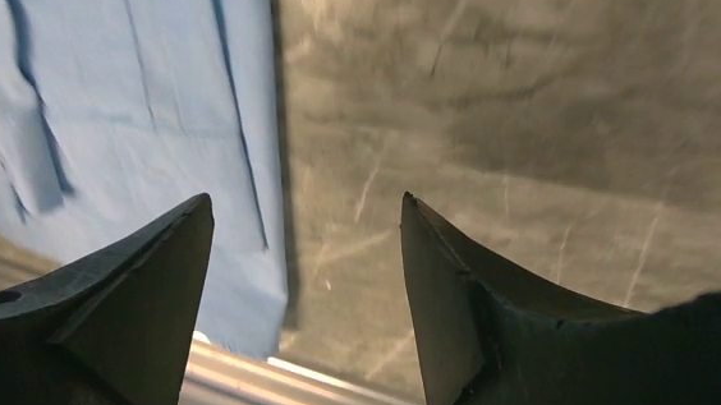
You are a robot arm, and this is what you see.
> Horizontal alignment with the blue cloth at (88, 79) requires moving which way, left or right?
left
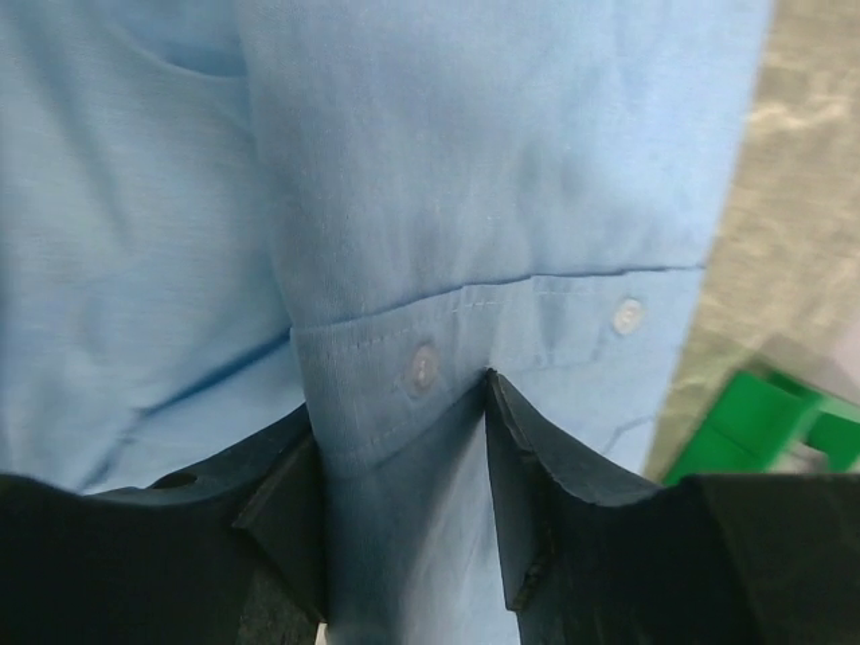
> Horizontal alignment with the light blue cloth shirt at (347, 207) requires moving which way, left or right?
left
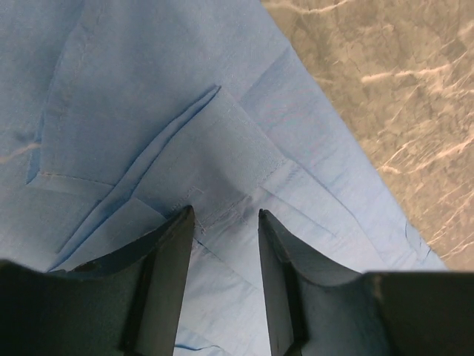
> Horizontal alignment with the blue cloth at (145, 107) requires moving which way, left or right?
left
